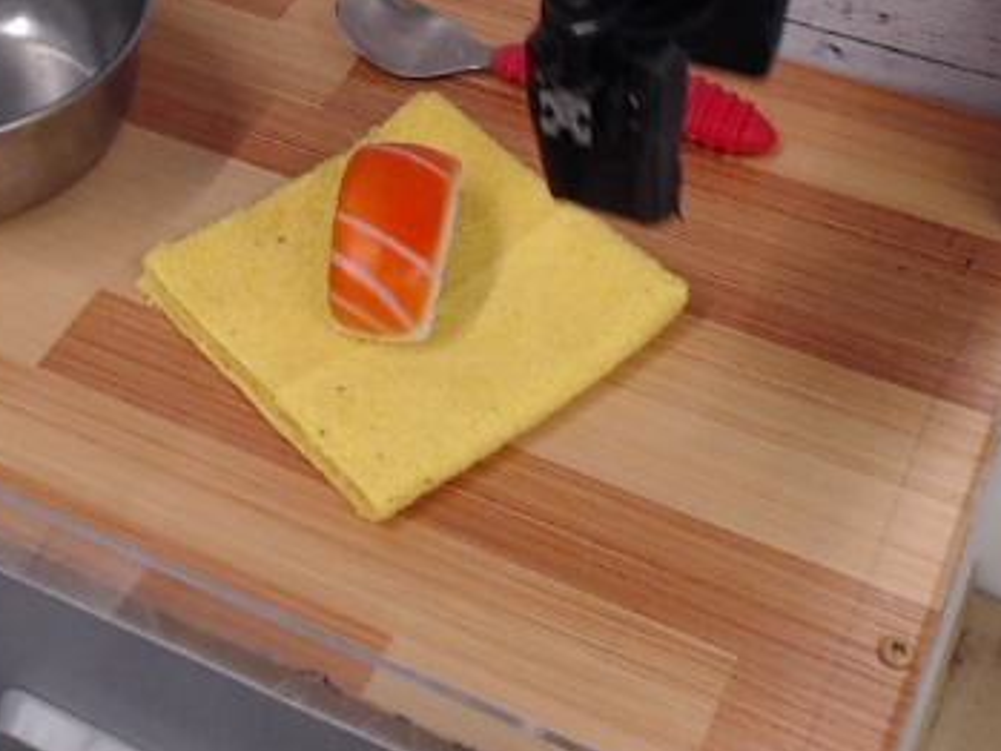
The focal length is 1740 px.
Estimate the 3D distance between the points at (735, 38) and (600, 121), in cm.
7.9
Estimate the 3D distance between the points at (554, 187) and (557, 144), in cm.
1.1
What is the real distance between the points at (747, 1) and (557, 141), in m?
0.064
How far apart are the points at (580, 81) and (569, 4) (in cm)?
1.6
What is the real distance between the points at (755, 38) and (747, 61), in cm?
0.7
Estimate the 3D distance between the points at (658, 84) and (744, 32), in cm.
7.6
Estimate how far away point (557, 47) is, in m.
0.331
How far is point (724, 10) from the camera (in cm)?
39.1
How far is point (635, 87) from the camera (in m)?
0.328
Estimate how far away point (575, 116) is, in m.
0.328
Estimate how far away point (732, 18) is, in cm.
39.2
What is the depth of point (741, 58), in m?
0.398
